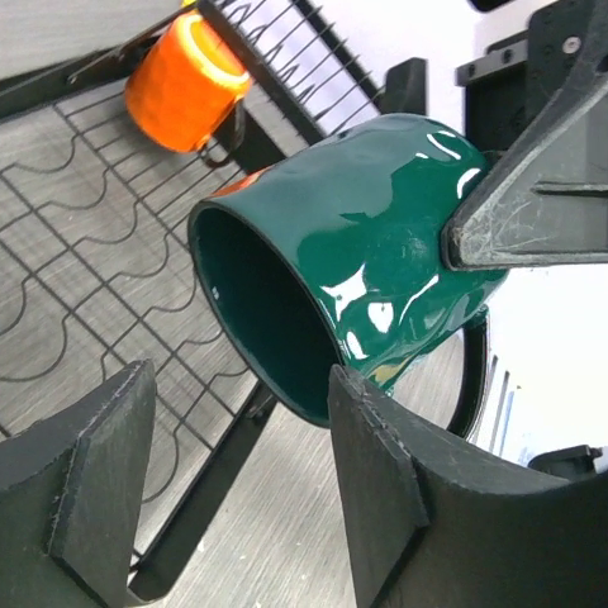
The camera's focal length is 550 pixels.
Input: Tell me how wide the orange mug located at [188, 85] is. Measure in inches.
Output: Approx. 3.2 inches.
Input: Could you estimate how far the orange mug located at [188, 85] is from the camera? Measure in inches.
Output: Approx. 18.0 inches.
